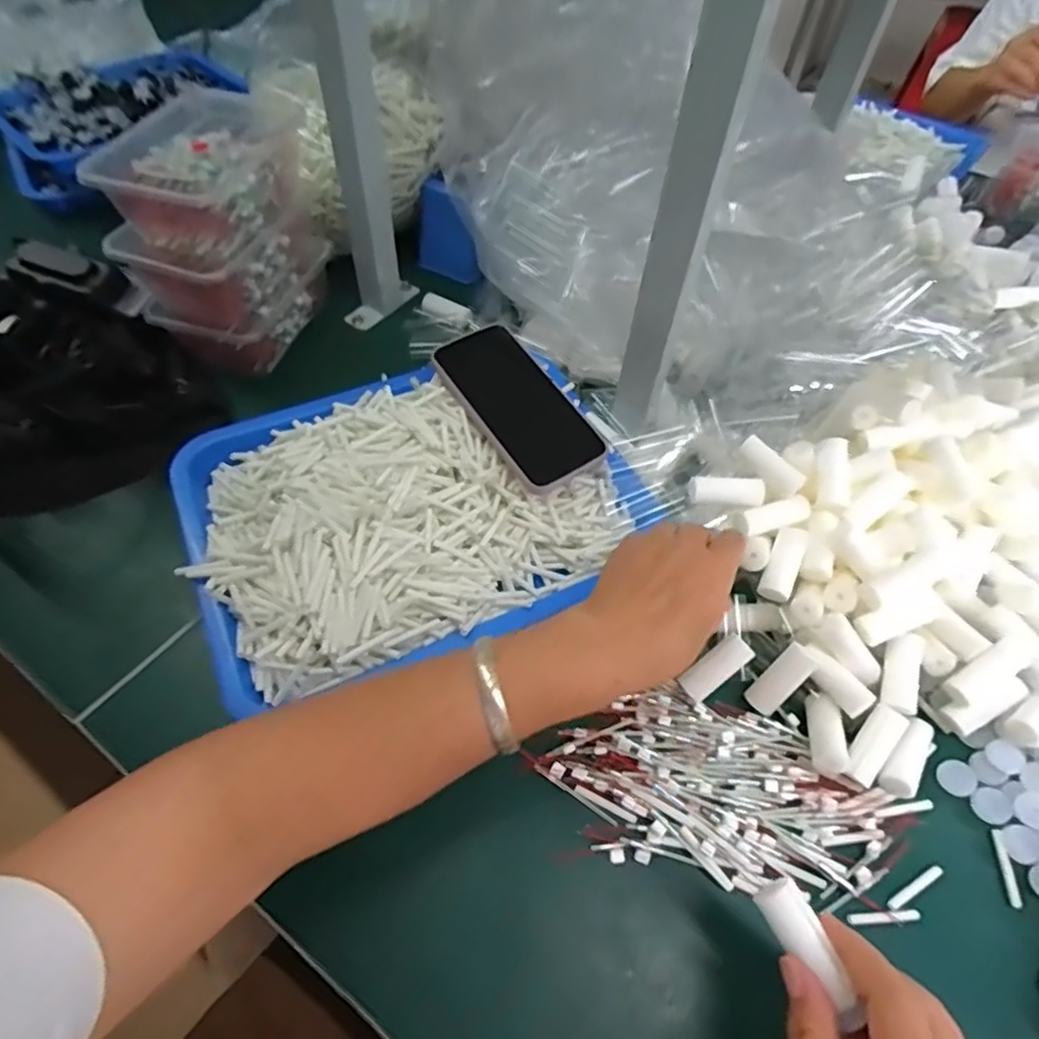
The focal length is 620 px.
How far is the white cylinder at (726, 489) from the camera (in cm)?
44.2
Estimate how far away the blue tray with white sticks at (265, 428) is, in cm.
46.9
